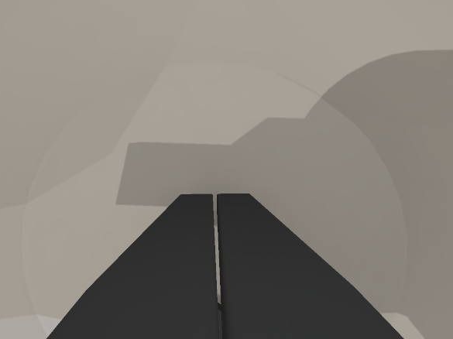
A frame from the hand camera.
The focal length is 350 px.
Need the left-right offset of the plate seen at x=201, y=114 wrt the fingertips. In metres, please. Left by 0.003 m
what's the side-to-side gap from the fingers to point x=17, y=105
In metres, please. Left by 0.049 m
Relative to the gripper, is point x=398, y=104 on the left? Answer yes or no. No
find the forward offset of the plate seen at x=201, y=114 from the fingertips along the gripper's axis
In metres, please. Around 0.012 m
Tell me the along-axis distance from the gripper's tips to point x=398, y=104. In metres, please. Around 0.006 m
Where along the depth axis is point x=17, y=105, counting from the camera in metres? Around 0.087 m
